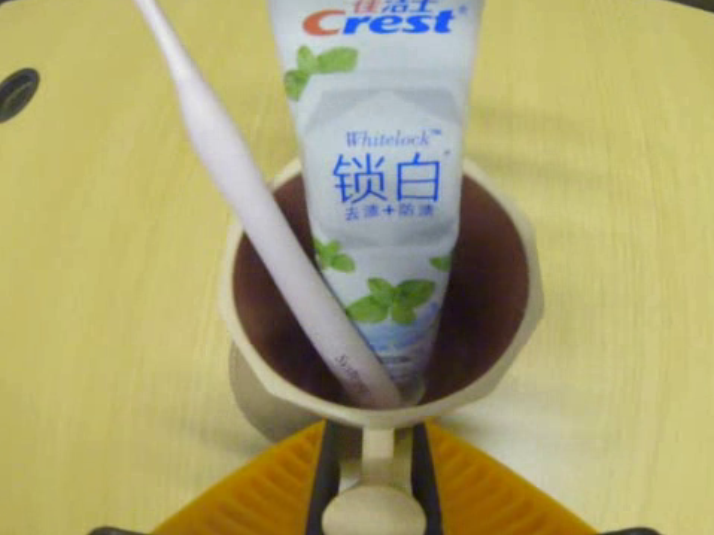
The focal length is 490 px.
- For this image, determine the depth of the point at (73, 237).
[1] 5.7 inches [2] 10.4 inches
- 2
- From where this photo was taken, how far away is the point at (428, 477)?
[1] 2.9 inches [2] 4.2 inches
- 2
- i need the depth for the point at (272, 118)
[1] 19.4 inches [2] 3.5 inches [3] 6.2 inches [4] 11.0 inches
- 4
